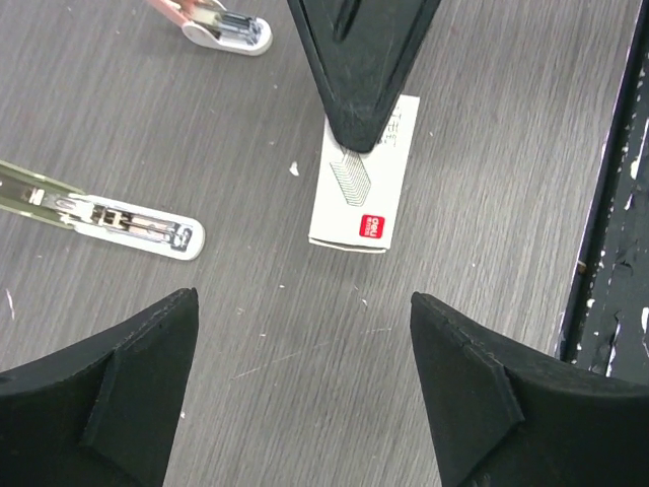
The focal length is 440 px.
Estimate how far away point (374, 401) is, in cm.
27.1
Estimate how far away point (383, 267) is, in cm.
28.6
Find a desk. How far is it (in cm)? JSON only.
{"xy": [489, 152], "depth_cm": 28.8}
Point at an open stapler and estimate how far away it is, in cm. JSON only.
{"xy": [54, 198], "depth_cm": 29.2}
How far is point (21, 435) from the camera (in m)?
0.058
